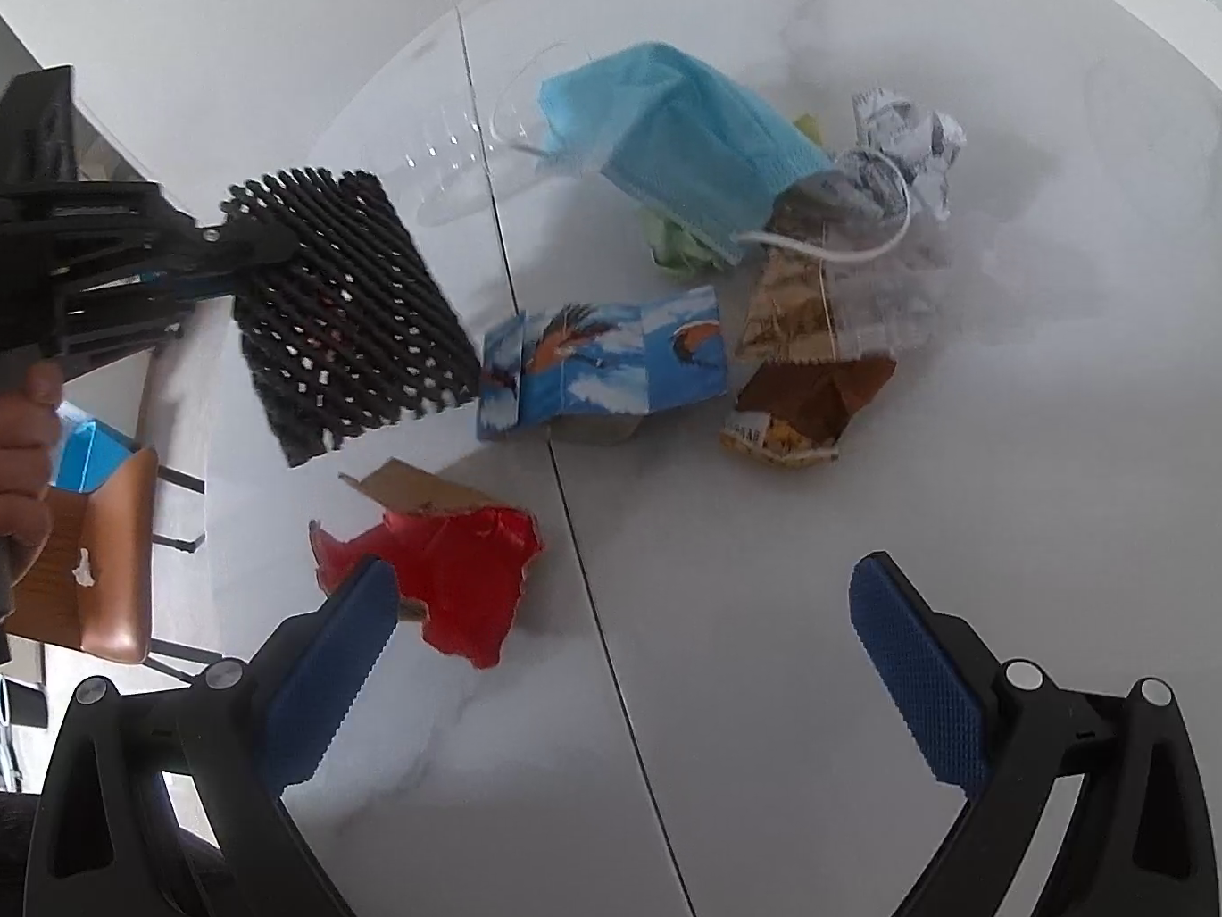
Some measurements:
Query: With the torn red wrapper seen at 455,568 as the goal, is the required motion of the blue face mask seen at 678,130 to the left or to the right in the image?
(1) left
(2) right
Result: (1)
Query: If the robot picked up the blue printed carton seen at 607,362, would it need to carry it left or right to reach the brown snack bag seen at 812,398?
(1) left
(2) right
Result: (2)
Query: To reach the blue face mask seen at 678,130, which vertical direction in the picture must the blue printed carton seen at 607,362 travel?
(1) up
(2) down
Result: (1)
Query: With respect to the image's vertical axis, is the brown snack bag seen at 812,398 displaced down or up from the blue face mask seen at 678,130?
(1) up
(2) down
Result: (2)
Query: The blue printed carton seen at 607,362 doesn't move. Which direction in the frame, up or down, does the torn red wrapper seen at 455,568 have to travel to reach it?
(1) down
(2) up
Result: (2)
